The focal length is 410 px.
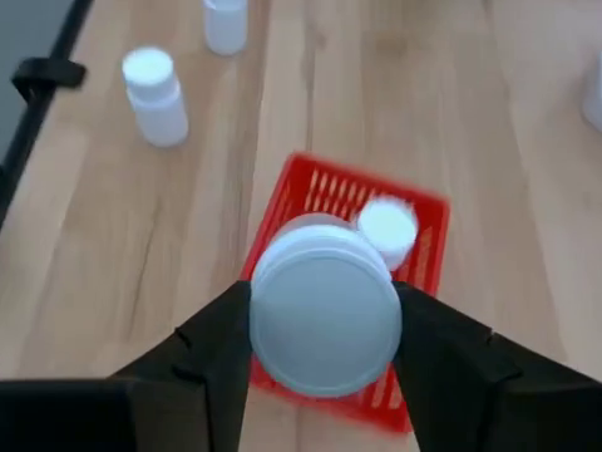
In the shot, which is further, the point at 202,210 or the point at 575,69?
the point at 575,69

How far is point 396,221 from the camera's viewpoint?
25.2cm

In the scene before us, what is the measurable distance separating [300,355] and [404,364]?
2.5cm

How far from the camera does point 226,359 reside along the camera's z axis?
69 mm

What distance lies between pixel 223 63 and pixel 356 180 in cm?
19.8

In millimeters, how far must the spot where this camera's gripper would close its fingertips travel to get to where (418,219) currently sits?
191

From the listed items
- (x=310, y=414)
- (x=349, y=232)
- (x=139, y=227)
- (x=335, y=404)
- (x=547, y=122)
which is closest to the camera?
(x=349, y=232)

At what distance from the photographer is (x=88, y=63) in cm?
36.6

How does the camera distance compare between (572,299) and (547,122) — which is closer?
(572,299)

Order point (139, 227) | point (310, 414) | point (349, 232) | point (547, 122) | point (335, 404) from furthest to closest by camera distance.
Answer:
1. point (547, 122)
2. point (139, 227)
3. point (310, 414)
4. point (335, 404)
5. point (349, 232)

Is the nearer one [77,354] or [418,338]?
[418,338]

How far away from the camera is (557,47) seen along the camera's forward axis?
442 millimetres

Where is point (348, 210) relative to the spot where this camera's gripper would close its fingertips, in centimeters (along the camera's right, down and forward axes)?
(3.0, -3.1, 19.3)

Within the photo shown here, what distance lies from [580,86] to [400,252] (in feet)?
1.051

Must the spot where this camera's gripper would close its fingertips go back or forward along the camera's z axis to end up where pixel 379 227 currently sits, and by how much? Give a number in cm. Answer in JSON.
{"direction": "forward", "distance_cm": 13.8}

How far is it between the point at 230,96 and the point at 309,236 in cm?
29.7

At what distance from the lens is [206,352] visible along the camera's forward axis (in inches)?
2.56

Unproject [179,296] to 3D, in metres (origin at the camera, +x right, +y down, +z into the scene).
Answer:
(-0.087, 0.051, 0.284)

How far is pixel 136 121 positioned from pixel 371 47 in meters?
0.244

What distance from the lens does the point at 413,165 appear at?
0.355 m

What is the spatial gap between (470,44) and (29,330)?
47.6 cm

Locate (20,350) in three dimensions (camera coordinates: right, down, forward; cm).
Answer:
(-18.8, 8.4, 25.6)

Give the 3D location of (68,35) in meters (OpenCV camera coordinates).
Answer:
(-0.228, -0.186, 0.380)

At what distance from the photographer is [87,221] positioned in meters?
0.300

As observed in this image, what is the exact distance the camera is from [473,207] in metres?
0.342

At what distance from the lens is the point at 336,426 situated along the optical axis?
0.258 metres

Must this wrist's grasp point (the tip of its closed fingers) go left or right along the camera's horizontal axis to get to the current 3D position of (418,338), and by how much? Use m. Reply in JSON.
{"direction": "right", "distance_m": 0.020}
